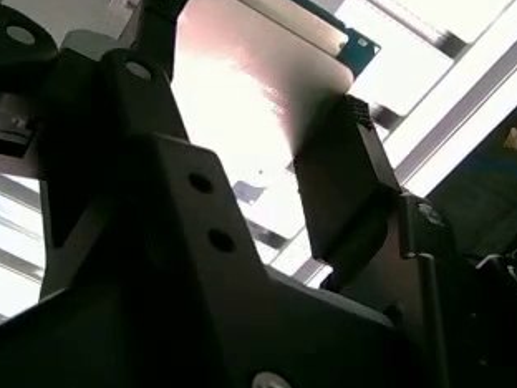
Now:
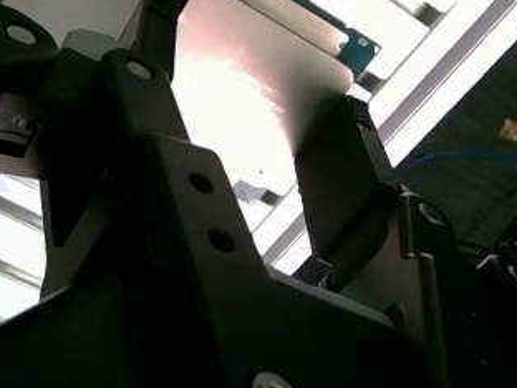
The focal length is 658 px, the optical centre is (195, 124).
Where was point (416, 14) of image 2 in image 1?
[439, 44]
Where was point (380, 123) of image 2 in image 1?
[397, 162]
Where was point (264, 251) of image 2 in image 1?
hidden
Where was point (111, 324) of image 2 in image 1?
on the gripper
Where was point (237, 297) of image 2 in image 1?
on the gripper
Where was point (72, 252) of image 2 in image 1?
on the gripper
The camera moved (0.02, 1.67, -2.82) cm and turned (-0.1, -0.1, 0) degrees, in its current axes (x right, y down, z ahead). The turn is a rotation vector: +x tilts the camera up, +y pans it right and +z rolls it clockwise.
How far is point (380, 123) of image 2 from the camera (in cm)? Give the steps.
Match in image 1: (397, 162)
Lens distortion: small
Corrected for the turn = (397, 162) rotated by (0.1, 0.1, 0) degrees = (398, 161)
Disparity in y = 161 - 123 = 38 px
Pixels from centre = 161 - 124 = 37 px
Depth = (focal length * move down - pixels from centre * move ahead) / disparity = (658 * 1.67 - 37 * (-2.82)) / 38 = (1098.86 - (-104.34)) / 38 = 1203.2 / 38 = 31.7 cm
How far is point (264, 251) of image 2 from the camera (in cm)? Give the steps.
Match in image 1: hidden, so can't triangulate
Estimated depth: about 35.2 cm
